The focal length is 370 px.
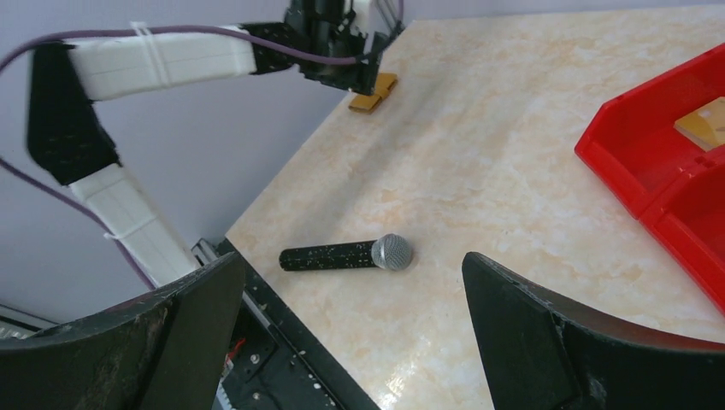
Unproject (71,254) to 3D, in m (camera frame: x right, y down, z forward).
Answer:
(-0.551, 0.090, 0.691)

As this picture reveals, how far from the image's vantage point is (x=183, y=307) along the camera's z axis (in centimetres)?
9.6

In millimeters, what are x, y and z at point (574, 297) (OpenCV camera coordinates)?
(225, 96, 389)

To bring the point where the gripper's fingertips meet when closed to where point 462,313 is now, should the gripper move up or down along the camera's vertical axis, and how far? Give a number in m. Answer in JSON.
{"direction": "down", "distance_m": 0.107}

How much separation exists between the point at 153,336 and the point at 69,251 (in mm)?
790

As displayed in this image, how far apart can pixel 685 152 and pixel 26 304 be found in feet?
3.42

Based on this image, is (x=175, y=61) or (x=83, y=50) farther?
(x=175, y=61)

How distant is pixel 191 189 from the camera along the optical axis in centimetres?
79.4

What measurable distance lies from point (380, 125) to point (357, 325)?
40.9cm

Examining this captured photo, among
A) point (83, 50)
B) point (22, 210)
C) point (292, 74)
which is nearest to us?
point (83, 50)

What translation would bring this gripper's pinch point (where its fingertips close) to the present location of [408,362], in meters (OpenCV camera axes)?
(0.058, 0.166, 0.293)

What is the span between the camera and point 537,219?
46.3cm

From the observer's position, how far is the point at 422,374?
16.73 inches

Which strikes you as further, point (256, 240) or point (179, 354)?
point (256, 240)

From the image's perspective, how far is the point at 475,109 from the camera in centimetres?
63.3

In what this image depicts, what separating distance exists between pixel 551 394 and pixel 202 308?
93 mm

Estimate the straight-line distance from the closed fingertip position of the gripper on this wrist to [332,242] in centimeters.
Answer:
48.1

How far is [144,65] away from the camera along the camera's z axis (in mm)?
388

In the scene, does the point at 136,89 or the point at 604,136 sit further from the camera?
the point at 604,136

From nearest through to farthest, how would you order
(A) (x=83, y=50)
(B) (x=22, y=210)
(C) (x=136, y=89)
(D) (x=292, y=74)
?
1. (A) (x=83, y=50)
2. (C) (x=136, y=89)
3. (B) (x=22, y=210)
4. (D) (x=292, y=74)

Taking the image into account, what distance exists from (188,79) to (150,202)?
15.5 cm

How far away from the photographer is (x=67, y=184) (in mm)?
379

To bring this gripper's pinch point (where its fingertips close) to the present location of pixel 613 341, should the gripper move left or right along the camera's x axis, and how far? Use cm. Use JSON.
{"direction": "right", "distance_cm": 4.8}

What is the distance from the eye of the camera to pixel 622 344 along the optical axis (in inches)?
2.45

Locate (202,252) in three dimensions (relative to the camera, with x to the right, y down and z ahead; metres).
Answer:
(-0.356, 0.099, 0.815)

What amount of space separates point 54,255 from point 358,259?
583 millimetres

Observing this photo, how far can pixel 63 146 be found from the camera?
36.6 cm
